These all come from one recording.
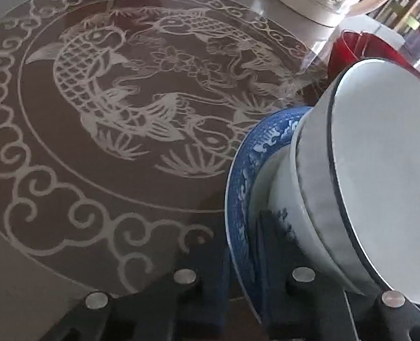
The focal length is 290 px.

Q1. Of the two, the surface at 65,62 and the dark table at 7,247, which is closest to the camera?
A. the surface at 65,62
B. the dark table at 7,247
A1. B

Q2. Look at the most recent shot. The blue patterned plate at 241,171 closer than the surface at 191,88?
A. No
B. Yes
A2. B

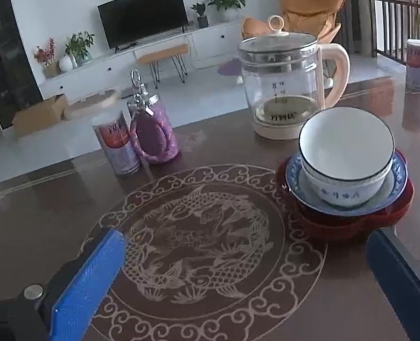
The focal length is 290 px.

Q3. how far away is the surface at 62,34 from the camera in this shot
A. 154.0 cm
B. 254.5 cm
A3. B

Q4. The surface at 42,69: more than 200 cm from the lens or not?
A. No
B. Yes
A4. B

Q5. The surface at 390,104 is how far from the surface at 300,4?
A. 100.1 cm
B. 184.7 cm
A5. B

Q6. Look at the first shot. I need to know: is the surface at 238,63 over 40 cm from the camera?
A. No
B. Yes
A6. A

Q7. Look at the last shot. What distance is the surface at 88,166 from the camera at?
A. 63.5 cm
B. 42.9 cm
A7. A

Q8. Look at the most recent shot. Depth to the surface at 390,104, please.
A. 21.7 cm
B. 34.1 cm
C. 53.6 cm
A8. C

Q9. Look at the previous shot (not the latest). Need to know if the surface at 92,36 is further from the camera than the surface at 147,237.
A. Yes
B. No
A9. A

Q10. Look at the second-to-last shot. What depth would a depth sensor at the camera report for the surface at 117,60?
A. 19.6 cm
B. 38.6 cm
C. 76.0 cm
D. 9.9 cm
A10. A

